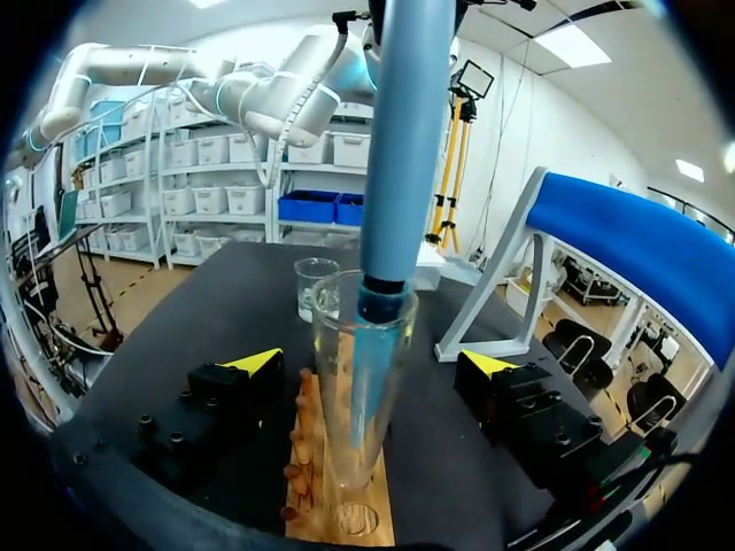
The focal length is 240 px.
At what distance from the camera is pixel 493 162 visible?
6.970 ft

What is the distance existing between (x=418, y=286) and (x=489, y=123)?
7.826ft

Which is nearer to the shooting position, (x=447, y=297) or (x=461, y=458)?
(x=461, y=458)

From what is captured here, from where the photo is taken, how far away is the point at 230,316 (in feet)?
1.081

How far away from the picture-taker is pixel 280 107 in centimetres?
21.7

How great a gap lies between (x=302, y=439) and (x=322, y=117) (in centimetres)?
32.9

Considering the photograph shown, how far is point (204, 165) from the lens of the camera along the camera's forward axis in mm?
1457

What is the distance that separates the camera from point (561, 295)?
2.282 metres

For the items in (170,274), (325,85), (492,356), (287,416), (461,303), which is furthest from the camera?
(170,274)

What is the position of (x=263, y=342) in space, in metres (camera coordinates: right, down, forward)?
(-0.148, 0.101, 0.295)

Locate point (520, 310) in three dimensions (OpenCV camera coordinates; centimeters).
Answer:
(132.2, 37.6, 185.1)

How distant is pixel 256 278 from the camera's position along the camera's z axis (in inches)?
17.66

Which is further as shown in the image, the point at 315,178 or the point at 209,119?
the point at 315,178

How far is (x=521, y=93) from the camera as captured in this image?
5.874 feet

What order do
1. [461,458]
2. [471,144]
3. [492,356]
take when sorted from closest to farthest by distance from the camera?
[461,458] → [492,356] → [471,144]

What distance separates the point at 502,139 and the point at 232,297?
2.714 m

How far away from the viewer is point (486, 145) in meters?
2.045

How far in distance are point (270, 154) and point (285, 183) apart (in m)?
0.404

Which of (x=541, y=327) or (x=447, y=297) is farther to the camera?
(x=541, y=327)

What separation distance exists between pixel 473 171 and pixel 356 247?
1.408 m

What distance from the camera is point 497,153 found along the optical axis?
208.4 centimetres

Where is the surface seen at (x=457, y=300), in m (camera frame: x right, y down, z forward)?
(0.170, 0.064, 0.462)

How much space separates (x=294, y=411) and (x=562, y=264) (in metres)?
3.286
